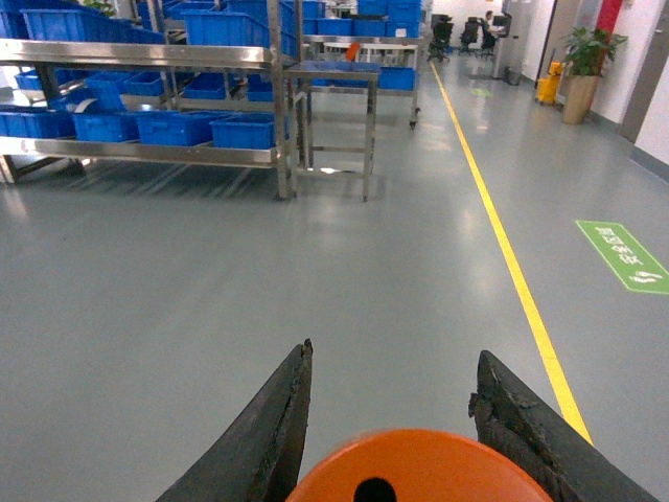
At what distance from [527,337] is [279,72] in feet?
6.130

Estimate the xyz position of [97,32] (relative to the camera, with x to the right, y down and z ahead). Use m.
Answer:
(-1.376, -1.291, 2.352)

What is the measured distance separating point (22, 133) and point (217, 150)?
124.9 centimetres

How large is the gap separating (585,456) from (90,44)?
113.18 inches

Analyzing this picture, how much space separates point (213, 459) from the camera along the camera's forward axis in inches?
2.60

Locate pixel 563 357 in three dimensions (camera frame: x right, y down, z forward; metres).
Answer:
(0.813, 0.351, 1.532)

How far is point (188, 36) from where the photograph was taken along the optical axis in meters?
2.186

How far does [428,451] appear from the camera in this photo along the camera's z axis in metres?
0.068

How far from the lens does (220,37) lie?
7.161 feet

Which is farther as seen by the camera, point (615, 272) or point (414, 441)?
point (615, 272)

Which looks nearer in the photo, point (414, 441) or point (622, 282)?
point (414, 441)

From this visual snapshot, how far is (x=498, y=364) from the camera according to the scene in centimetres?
8.9

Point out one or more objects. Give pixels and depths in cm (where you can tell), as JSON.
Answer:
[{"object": "orange cap", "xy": [418, 471], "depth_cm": 6.6}, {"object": "potted plant", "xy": [585, 63]}, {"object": "green floor marking", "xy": [624, 256], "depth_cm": 218.6}]

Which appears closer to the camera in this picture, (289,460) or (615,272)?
(289,460)

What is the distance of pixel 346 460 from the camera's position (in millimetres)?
67

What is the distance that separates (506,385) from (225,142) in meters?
2.612

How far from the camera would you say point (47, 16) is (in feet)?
7.349

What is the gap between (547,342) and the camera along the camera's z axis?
62.99 inches
